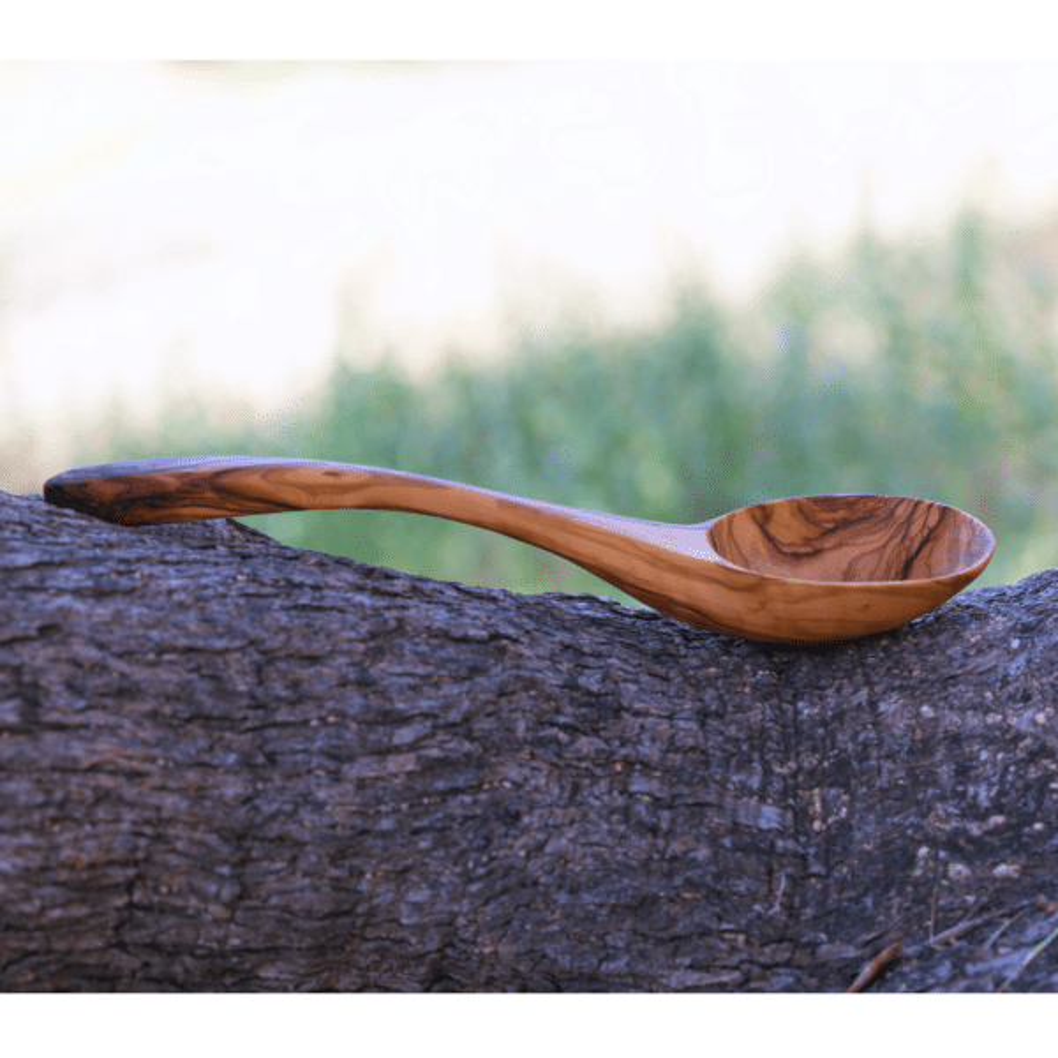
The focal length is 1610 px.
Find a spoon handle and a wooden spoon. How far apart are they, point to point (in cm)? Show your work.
Spoon handle: pixel (351, 489), depth ≈ 41.7 cm
Wooden spoon: pixel (637, 556), depth ≈ 42.5 cm
Gap across the image ≈ 7.7 cm
Depth gap = 42.5 - 41.7 = 0.8 cm
Distance = √(gap across the image² + depth gap²) = √(7.7² + 0.8²) = 7.7 cm
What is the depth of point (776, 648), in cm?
42.5
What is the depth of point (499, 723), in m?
0.379
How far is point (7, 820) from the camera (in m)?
0.349
